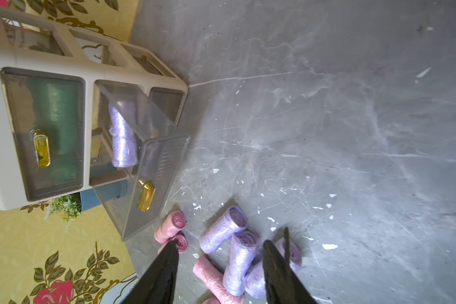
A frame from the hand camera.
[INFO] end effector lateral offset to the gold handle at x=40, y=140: 21.6 centimeters to the left.
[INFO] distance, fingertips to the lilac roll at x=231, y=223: 18.0 centimeters.
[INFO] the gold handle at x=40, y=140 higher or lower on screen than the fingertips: Higher.
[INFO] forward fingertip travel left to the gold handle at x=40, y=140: 13.0 centimeters.
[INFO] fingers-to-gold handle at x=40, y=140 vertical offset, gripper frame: 0.5 centimeters up.
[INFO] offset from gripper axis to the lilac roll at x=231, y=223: 2.3 centimeters to the right / 12.4 centimeters down.
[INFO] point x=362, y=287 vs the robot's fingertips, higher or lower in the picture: Lower.
